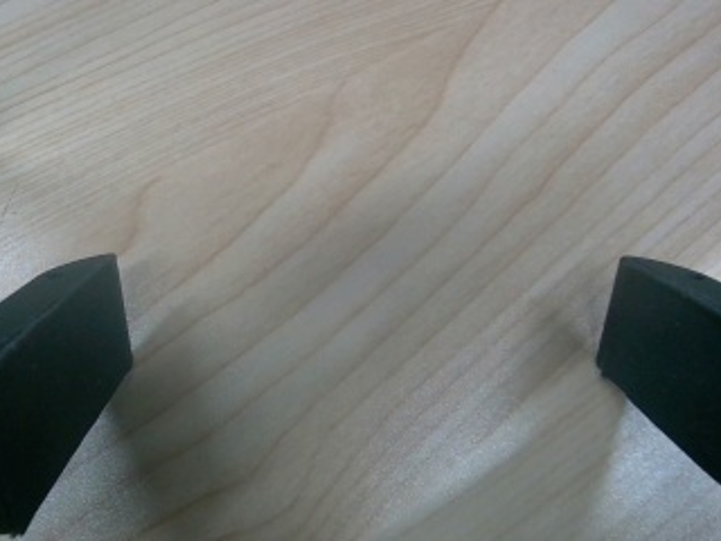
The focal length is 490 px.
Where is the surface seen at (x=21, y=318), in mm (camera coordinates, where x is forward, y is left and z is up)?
(63, 46, -7)

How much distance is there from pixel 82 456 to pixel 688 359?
0.111 metres

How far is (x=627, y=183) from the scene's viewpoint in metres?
0.135

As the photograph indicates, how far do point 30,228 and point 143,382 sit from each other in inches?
1.95

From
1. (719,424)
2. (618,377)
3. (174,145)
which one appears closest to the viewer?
(719,424)

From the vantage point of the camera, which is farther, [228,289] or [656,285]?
[228,289]

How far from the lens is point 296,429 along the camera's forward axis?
102 millimetres

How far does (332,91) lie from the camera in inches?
5.51

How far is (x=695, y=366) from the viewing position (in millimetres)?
76

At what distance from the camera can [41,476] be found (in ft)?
0.205

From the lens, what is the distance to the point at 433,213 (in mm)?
126

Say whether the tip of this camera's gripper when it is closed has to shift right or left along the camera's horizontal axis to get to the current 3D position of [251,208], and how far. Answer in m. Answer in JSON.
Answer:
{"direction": "left", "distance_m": 0.029}

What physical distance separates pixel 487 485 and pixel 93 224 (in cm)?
10.8

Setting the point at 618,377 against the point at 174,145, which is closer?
the point at 618,377

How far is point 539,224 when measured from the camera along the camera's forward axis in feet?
0.418

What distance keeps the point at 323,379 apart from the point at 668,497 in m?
0.074

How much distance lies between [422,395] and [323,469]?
1.03 inches

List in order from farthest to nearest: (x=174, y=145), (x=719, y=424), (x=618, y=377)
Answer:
(x=174, y=145), (x=618, y=377), (x=719, y=424)

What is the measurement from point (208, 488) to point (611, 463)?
8.3 centimetres

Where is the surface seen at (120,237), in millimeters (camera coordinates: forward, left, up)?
(116, 59, 8)

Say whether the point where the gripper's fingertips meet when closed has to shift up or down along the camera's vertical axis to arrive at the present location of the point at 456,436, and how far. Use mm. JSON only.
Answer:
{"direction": "down", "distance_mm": 33}

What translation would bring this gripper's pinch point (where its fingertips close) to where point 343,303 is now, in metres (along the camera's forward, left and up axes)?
(0.002, 0.006, -0.006)

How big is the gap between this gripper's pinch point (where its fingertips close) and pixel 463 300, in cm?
2.3

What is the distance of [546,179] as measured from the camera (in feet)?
0.438

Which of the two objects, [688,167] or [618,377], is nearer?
[618,377]

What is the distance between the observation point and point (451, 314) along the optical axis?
115 millimetres

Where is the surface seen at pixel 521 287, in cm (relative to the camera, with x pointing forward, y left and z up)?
(12.0, -3.8, -0.4)
